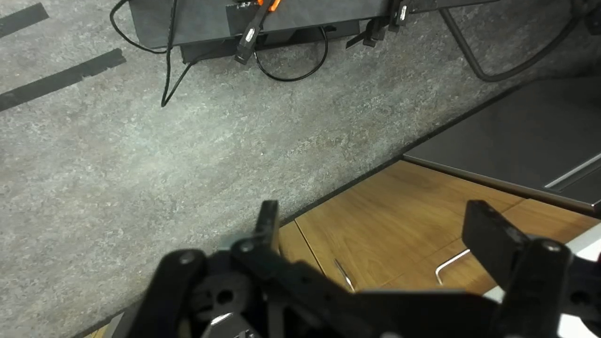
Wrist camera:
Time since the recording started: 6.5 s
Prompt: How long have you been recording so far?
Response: I have been recording for 6.5 seconds.

Prompt: The floor at 155,162 and the spot at pixel 450,154: which one is nearer to the camera?
Response: the spot at pixel 450,154

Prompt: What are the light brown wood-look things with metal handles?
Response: They are cabinet fronts.

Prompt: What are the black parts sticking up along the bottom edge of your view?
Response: They are the fingers of my gripper.

Prompt: Is the spot at pixel 470,106 in excess of 0.7 metres from the lens? Write 1 for yes and 0 for no.
Response: 1

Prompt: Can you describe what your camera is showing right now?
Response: I see a mottled grey floor with a dark table edge, cables and clamps at the top, wooden cabinets with metal handles at the lower right, and black gripper fingers along the bottom.

Prompt: The spot at pixel 115,190 is less than 0.6 metres from camera, true? Write 1 for yes and 0 for no.
Response: 0

